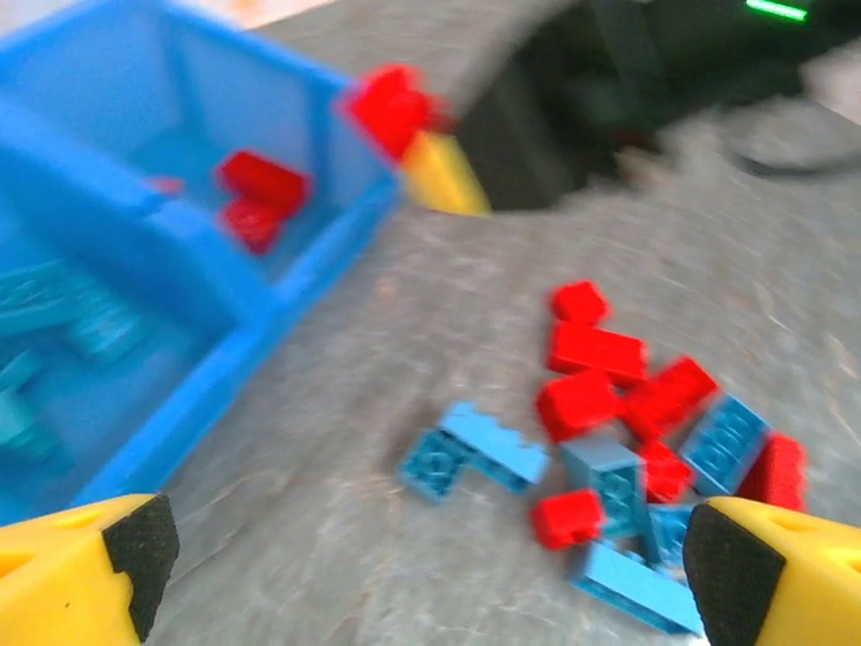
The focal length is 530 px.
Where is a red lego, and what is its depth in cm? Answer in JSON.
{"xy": [569, 518], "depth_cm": 29.1}
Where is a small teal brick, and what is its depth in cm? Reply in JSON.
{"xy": [724, 444], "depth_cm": 33.8}
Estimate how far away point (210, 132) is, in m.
0.447
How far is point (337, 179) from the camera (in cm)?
40.8
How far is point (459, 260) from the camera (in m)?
0.420
